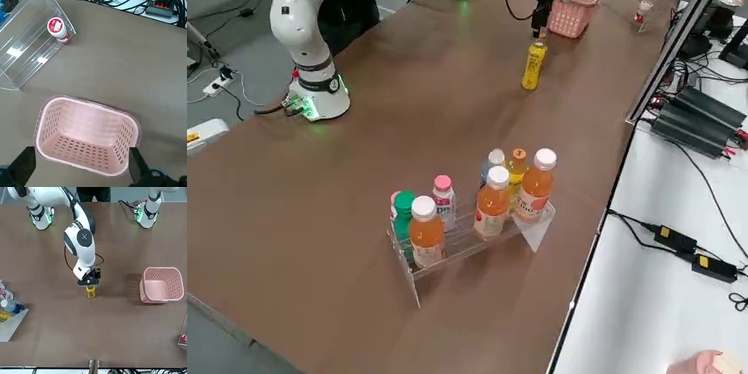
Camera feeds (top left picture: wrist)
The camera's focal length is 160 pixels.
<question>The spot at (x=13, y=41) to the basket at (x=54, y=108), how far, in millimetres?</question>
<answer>About 319 mm.</answer>
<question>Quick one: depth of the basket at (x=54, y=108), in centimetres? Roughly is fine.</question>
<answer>About 53 cm.</answer>
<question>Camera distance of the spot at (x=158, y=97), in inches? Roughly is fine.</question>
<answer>About 25 in.</answer>
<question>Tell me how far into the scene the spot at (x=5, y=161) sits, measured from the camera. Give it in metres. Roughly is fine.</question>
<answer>About 0.65 m.</answer>
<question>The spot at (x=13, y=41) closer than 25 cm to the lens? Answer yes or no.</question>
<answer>No.</answer>
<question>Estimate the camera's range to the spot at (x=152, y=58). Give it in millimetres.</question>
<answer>About 614 mm.</answer>
